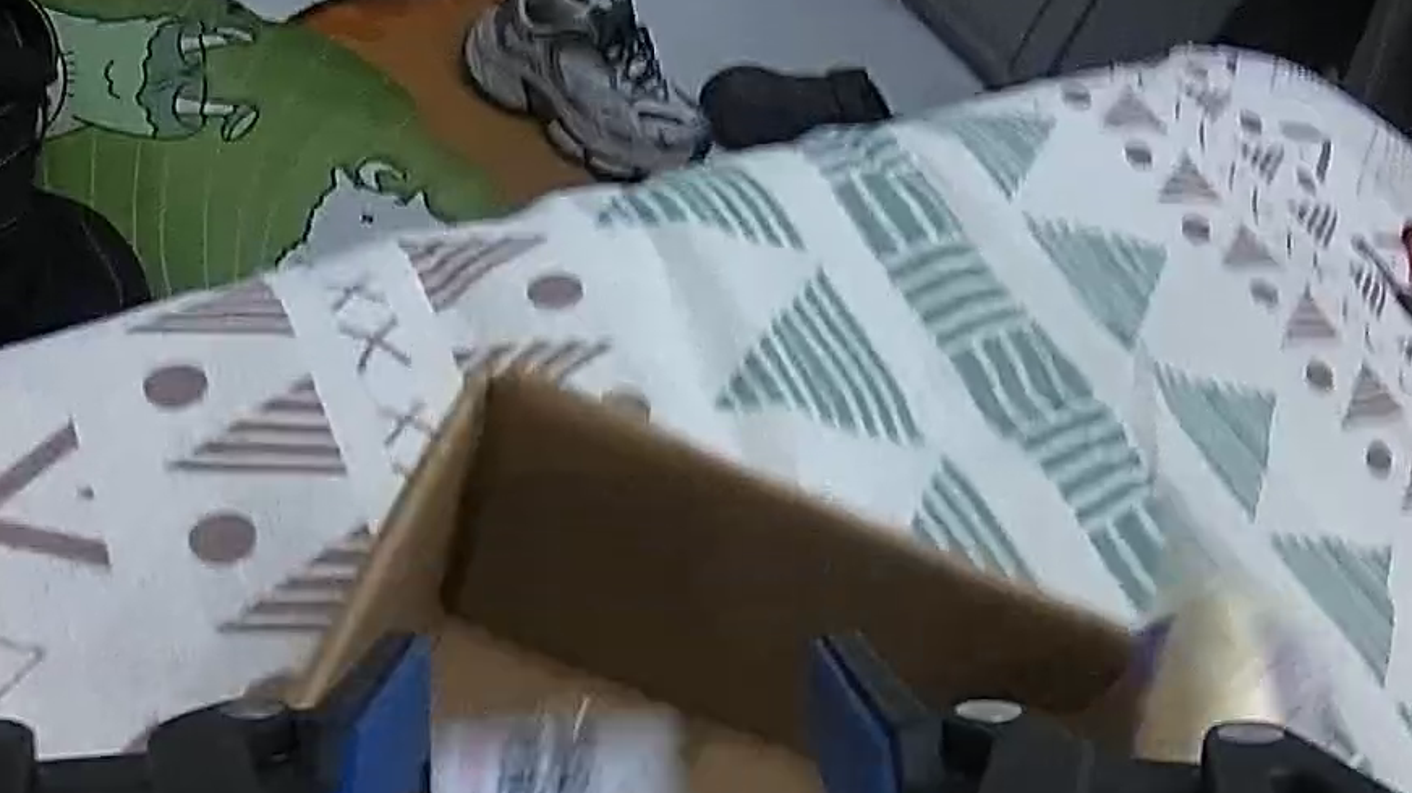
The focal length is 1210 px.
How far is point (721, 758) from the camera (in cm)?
29.3
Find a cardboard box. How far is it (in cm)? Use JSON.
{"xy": [570, 557], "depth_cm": 27.3}
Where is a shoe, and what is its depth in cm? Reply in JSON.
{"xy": [570, 60], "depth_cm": 111.7}
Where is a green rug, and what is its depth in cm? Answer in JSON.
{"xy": [229, 139], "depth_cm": 104.2}
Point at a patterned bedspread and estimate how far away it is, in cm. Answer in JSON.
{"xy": [1084, 330], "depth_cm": 45.5}
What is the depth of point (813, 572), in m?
0.252
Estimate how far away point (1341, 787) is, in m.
0.080
